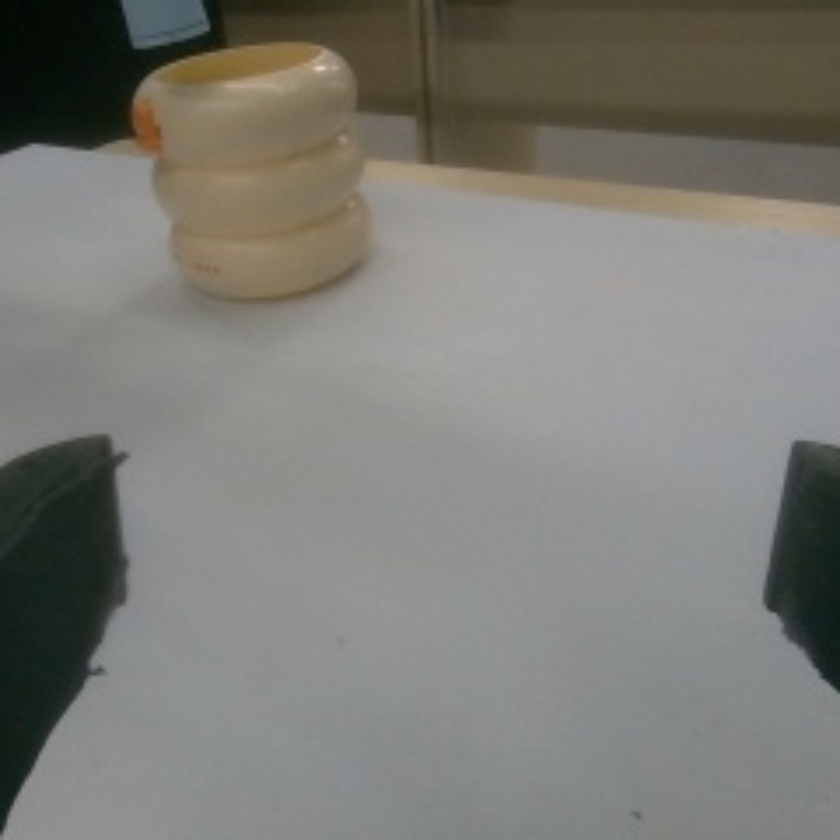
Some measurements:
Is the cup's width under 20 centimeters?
yes
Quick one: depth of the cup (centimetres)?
approximately 31.1 centimeters
